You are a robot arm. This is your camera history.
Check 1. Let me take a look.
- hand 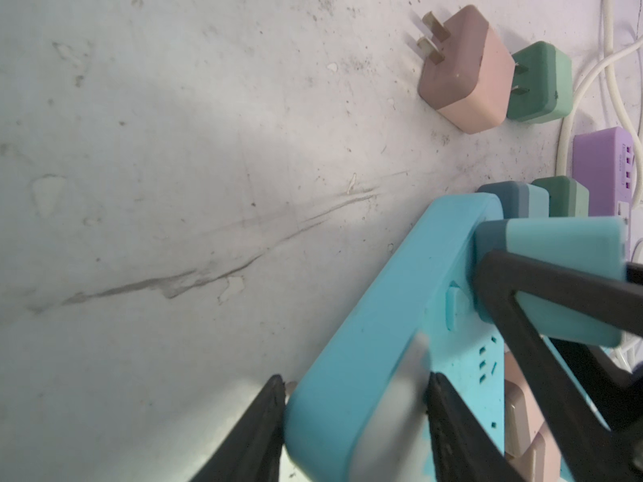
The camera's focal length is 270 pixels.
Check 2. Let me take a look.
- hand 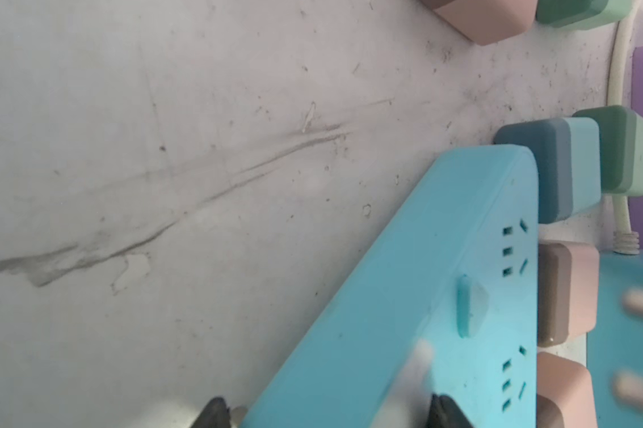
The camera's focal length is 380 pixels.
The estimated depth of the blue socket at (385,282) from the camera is 109 millimetres.
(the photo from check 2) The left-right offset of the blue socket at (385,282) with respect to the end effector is 15 millimetres to the right.
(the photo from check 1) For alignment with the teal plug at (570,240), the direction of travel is right.
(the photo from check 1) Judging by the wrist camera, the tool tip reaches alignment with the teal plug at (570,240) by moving up.
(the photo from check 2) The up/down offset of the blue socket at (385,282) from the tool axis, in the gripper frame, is 20 millimetres up.
